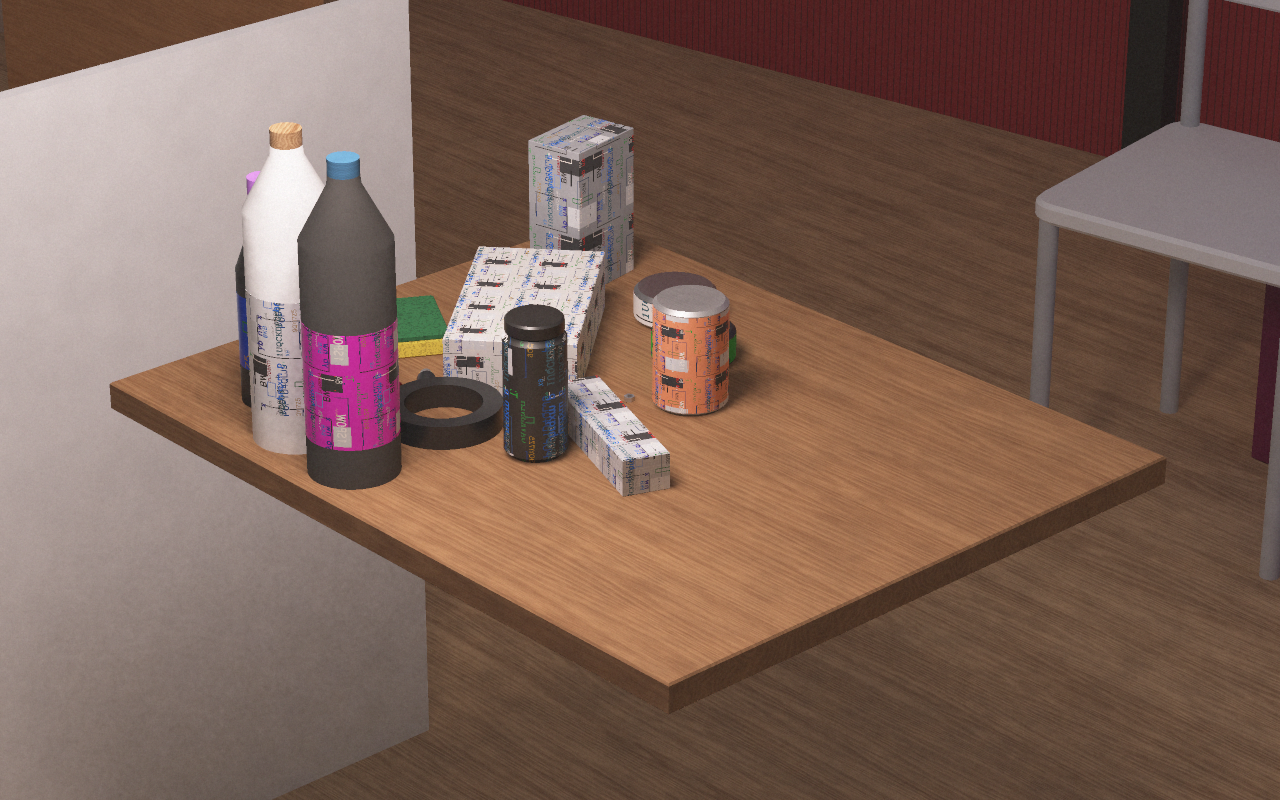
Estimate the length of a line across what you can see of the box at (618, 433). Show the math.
Physical size ≈ 5.8 cm
Opposite edges: (591, 459), (636, 417)
Size in pixels = √((636 − 591)² + (459 − 417)²) = 62 px
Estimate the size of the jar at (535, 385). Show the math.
Physical size ≈ 14.8 cm
Opposite edges: (535, 304), (535, 462)
Size in pixels = 462 − 304 = 158 px
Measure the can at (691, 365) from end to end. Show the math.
Physical size ≈ 12.6 cm
Opposite edges: (691, 285), (691, 416)
Size in pixels = 416 − 285 = 131 px
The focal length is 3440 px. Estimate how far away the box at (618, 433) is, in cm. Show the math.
Depth = focal length × physical size ÷ size in pixels = 3440 × 5.8 ÷ 62 = 321.8 cm
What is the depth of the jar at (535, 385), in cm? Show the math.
Depth = focal length × physical size ÷ size in pixels = 3440 × 14.8 ÷ 158 = 322.2 cm
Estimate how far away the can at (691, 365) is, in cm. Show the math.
Depth = focal length × physical size ÷ size in pixels = 3440 × 12.6 ÷ 131 = 330.9 cm
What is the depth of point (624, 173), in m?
3.588
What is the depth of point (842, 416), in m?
3.320
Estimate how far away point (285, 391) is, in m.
3.215
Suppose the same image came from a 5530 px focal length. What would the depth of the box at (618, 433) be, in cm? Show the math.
Depth = focal length × physical size ÷ size in pixels = 5530 × 5.8 ÷ 62 = 517.3 cm
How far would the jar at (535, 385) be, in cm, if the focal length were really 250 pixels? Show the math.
Depth = focal length × physical size ÷ size in pixels = 250 × 14.8 ÷ 158 = 23.4 cm
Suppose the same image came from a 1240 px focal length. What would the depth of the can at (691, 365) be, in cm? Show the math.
Depth = focal length × physical size ÷ size in pixels = 1240 × 12.6 ÷ 131 = 119.3 cm
